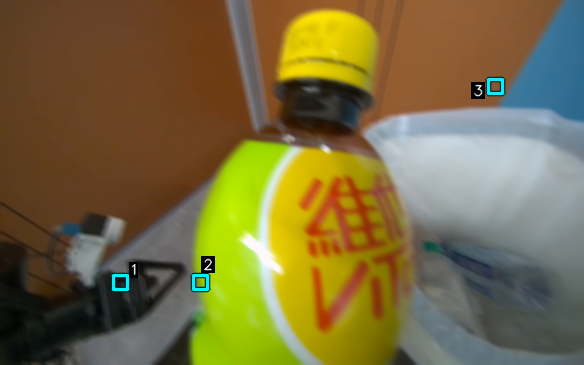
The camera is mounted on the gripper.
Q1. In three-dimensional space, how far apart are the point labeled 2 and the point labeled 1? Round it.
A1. Just about 28 cm.

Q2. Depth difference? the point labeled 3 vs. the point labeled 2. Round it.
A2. Around 29 cm, I think.

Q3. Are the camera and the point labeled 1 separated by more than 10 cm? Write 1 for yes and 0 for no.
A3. 1

